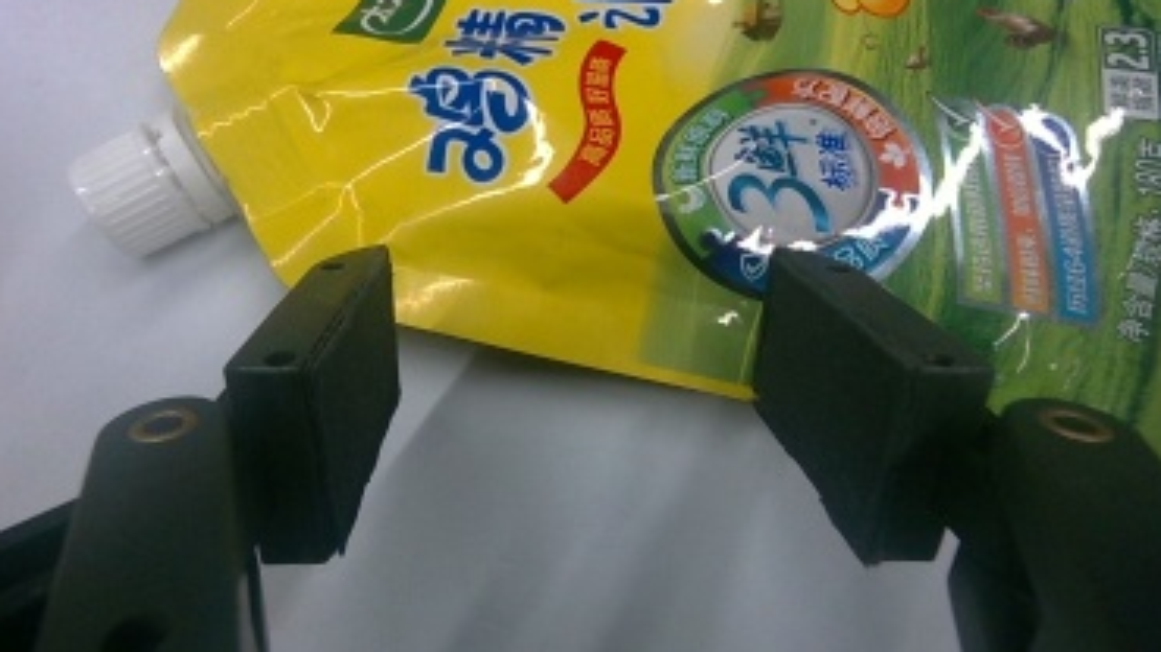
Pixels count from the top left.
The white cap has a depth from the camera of 11 centimeters.
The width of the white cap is 2 centimeters.
